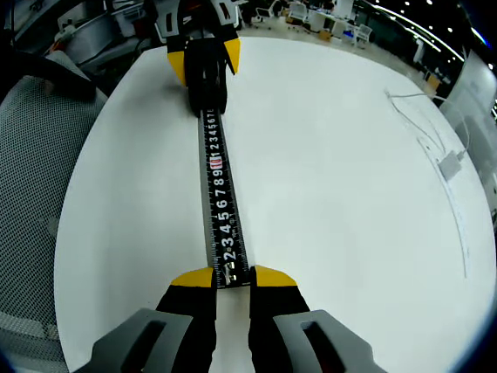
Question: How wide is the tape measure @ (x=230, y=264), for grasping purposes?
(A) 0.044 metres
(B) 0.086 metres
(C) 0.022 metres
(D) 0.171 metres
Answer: C

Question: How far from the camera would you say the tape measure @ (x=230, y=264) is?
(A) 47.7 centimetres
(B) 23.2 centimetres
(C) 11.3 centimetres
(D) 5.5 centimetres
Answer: C

